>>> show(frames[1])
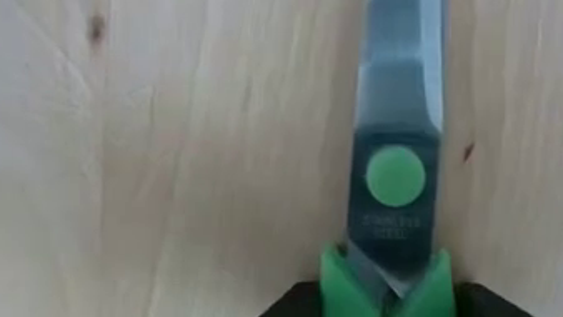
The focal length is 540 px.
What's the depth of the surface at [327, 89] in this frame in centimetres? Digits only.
8.3

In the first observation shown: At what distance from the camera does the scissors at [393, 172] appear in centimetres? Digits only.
8.3

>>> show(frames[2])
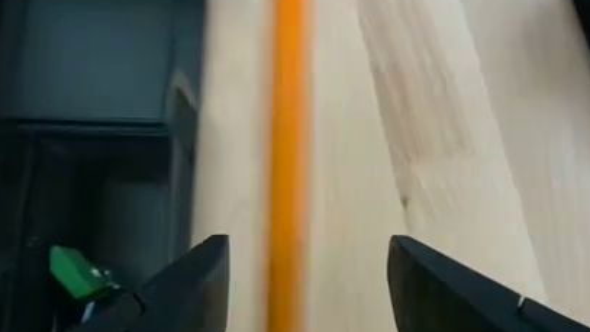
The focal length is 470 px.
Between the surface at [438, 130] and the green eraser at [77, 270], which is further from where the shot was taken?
surface at [438, 130]

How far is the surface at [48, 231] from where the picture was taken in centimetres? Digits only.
17.5

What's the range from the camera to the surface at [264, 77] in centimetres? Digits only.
20.8

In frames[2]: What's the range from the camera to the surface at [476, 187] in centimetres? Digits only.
19.9

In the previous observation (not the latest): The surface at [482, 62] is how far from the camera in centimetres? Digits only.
7.9

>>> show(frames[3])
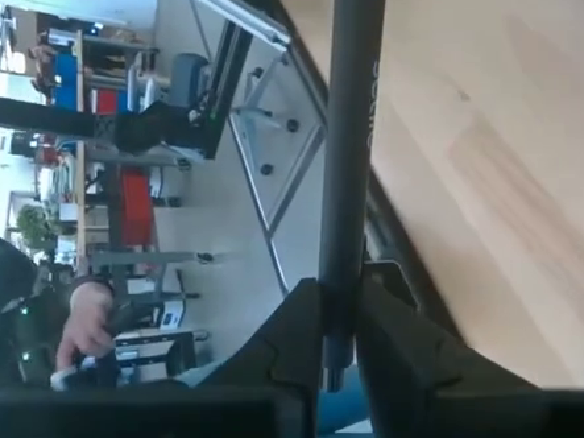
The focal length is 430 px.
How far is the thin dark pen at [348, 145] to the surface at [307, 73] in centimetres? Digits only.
37.4

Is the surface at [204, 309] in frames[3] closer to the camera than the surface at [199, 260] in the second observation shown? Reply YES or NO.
NO.

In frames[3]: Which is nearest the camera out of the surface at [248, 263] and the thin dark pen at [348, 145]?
thin dark pen at [348, 145]

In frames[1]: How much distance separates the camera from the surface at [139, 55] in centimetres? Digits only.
8.6

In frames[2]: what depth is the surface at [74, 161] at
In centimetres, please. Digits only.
19.1

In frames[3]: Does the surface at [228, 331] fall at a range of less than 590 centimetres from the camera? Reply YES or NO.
YES.

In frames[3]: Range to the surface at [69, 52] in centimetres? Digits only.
404.8

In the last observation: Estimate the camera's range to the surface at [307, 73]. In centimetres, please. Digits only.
43.8

